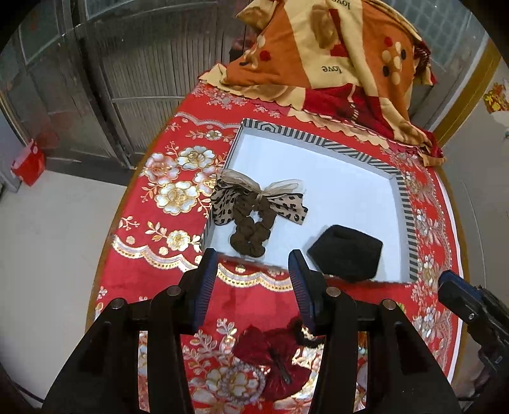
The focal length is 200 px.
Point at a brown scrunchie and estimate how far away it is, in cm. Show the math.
Pixel: (248, 238)
Edges: (234, 219), (270, 230)
Apparent span = √((270 - 234)² + (230 - 219)²) = 38 px
Physical span ≈ 4.8 cm
Depth = focal length · physical span / apparent span = 200 · 4.8 / 38 = 25.3 cm
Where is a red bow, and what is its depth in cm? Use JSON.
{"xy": [273, 348], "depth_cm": 18.3}
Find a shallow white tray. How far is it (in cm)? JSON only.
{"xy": [350, 189], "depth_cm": 31.4}
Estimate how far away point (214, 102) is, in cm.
38.4
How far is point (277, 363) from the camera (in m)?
0.173
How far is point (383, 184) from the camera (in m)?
0.335
